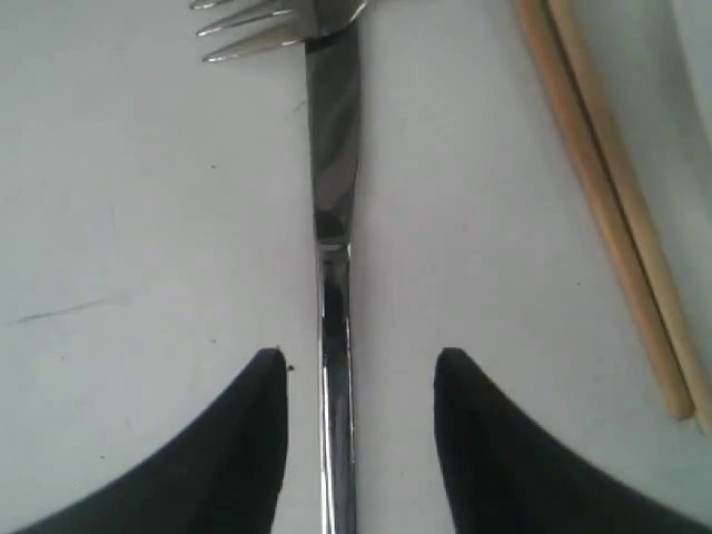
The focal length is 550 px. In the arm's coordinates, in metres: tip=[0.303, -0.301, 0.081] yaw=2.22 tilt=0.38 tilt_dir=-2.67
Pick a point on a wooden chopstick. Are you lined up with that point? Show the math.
Wooden chopstick: pixel (535, 19)
Spot straight below the gripper: (347, 344)
Gap right in the picture ~ 0.060 m
Gap up in the picture ~ 0.104 m
Picture right, in the arm's axes = (cos(yaw), sin(yaw)) = (cos(2.22), sin(2.22)) = (-0.605, 0.797)
Picture up, in the arm's axes = (-sin(yaw), cos(yaw)) = (-0.797, -0.605)
Move = gap right * picture right + gap up * picture up = 0.060 * (-0.605, 0.797) + 0.104 * (-0.797, -0.605) = (-0.119, -0.015) m
Goal = tip + move = (0.303, -0.301) + (-0.119, -0.015) = (0.184, -0.316) m
Distance to move = sqrt((-0.119)**2 + (-0.015)**2) = 0.120 m
Lined up (within 0.02 m)? 0.120 >= 0.02, so no
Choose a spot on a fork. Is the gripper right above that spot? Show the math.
Fork: pixel (319, 22)
Spot straight below the gripper: (347, 344)
Gap right in the picture ~ -0.009 m
Gap up in the picture ~ 0.102 m
Picture right, in the arm's axes = (cos(yaw), sin(yaw)) = (cos(2.22), sin(2.22)) = (-0.605, 0.797)
Picture up, in the arm's axes = (-sin(yaw), cos(yaw)) = (-0.797, -0.605)
Move = gap right * picture right + gap up * picture up = -0.009 * (-0.605, 0.797) + 0.102 * (-0.797, -0.605) = (-0.076, -0.069) m
Goal = tip + move = (0.303, -0.301) + (-0.076, -0.069) = (0.227, -0.370) m
Distance to move = sqrt((-0.076)**2 + (-0.069)**2) = 0.103 m
Lined up (within 0.02 m)? 0.103 >= 0.02, so no
